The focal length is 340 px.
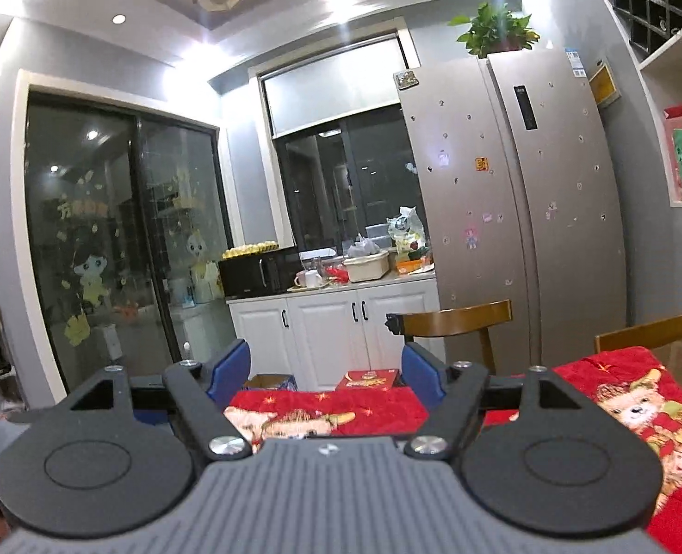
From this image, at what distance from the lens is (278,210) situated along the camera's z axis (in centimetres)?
244.4

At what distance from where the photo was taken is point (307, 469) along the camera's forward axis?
52mm

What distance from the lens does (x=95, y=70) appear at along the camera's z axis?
49.87 inches

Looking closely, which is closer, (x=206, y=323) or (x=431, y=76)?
(x=431, y=76)

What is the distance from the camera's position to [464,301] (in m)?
1.424

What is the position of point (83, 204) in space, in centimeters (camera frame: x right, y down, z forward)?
(-129.7, -35.7, 136.2)

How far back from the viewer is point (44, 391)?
0.995 meters

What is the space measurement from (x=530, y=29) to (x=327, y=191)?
68.68 inches

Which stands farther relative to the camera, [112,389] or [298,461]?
[112,389]

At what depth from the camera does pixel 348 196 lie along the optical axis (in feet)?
7.784

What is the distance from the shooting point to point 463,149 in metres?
1.313

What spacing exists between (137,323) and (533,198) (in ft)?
6.745

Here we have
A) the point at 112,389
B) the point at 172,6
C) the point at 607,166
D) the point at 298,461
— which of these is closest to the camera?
the point at 298,461

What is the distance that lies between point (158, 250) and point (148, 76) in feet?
3.744

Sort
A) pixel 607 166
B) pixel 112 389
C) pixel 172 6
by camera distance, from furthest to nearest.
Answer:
pixel 172 6, pixel 607 166, pixel 112 389

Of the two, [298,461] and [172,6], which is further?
[172,6]

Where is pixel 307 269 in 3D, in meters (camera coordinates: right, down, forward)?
(-0.221, -0.048, 2.310)

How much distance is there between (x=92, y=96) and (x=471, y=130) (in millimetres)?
1882

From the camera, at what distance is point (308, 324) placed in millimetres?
2056

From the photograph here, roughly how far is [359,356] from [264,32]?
2299 mm

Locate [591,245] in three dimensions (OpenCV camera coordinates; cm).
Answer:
(108.1, -12.4, 120.0)

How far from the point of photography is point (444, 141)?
1.331 metres

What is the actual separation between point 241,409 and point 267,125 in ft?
7.326
